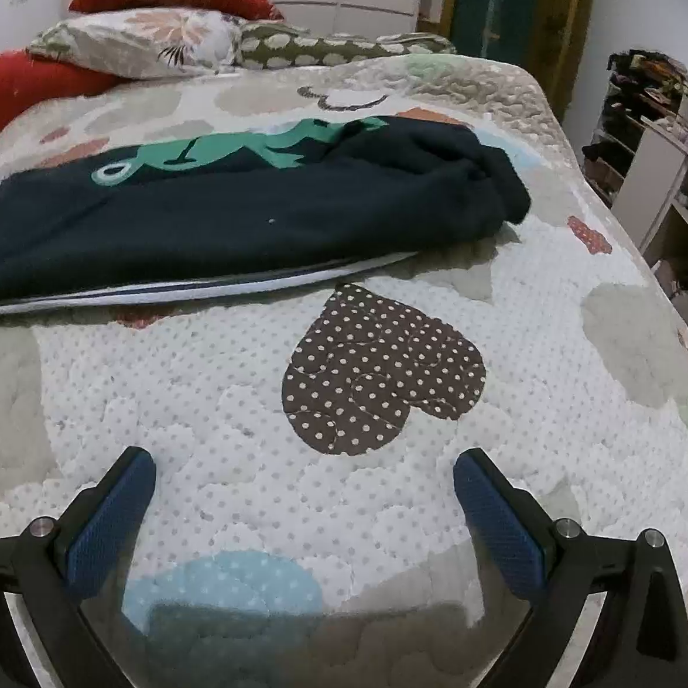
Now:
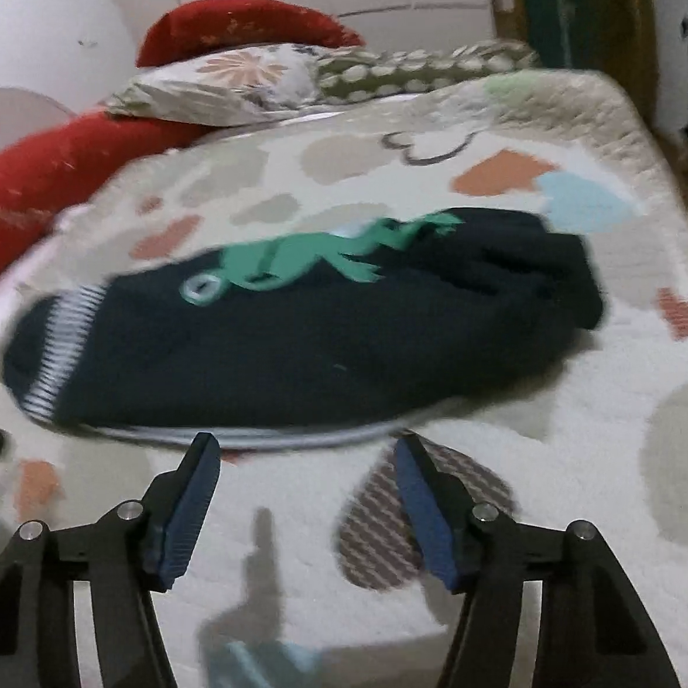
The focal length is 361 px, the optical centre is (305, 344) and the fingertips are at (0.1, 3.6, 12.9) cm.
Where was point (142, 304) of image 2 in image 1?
[44, 190]
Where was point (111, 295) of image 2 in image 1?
[11, 186]
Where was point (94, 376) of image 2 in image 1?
out of view
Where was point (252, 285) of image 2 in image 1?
[169, 166]
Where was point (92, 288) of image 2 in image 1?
out of view
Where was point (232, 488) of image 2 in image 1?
[143, 353]
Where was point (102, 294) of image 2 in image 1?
[2, 186]
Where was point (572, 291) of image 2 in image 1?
[502, 182]
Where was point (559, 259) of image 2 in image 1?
[488, 156]
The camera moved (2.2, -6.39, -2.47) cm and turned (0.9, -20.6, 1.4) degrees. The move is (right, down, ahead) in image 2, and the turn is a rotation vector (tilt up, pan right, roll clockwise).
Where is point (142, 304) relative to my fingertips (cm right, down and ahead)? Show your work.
Match in image 1: (44, 190)
Lens distortion: too large to triangulate
Depth by eye ≈ 24.7 cm
Right of the camera ≈ -12.1 cm
Down from the camera ≈ -3.0 cm
Offset = (right, down, depth) - fingertips = (-12.1, -3.0, 24.7) - (0.1, 3.6, 12.9) = (-12.2, -6.6, 11.8) cm
Would closing now pinch that exact spot? no
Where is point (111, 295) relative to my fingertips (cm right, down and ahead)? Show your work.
Match in image 1: (11, 186)
Lens distortion: too large to triangulate
Depth by eye ≈ 26.5 cm
Right of the camera ≈ -16.0 cm
Down from the camera ≈ -4.1 cm
Offset = (right, down, depth) - fingertips = (-16.0, -4.1, 26.5) - (0.1, 3.6, 12.9) = (-16.1, -7.7, 13.6) cm
Would closing now pinch that exact spot? no
